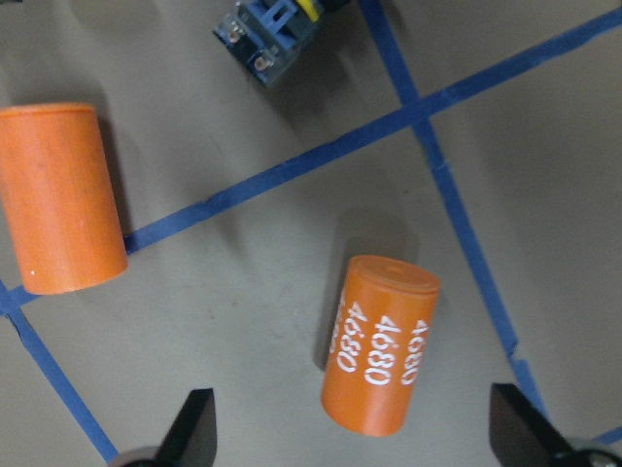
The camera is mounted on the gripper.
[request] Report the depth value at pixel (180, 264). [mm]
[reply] About 242 millimeters.
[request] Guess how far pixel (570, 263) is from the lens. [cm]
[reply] The camera is 25.5 centimeters from pixel (570, 263).
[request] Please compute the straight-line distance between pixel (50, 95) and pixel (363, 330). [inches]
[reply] They're about 7.5 inches apart.
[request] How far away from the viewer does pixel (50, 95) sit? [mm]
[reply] Roughly 219 millimeters from the viewpoint.
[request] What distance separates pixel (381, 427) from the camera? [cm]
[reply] Roughly 22.4 centimeters from the viewpoint.
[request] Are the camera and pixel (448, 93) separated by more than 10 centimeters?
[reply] yes
